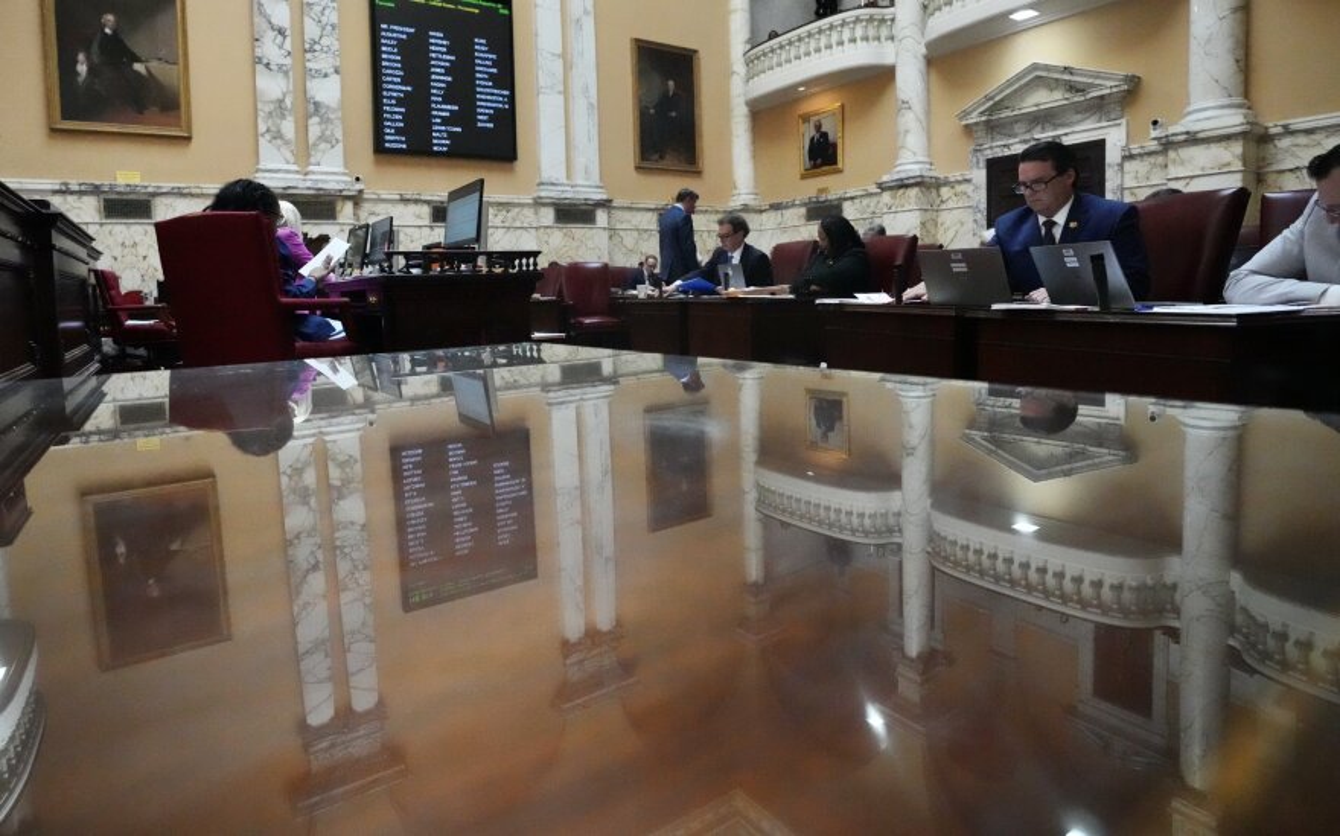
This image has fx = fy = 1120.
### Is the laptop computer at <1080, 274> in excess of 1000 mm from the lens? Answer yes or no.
Yes.

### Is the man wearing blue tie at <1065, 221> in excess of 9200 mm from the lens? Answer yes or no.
No.

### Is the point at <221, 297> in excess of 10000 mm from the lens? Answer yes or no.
No.

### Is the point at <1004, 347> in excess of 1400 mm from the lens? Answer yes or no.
Yes.

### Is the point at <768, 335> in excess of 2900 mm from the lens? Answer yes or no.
Yes.

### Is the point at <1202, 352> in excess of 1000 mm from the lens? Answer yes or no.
Yes.

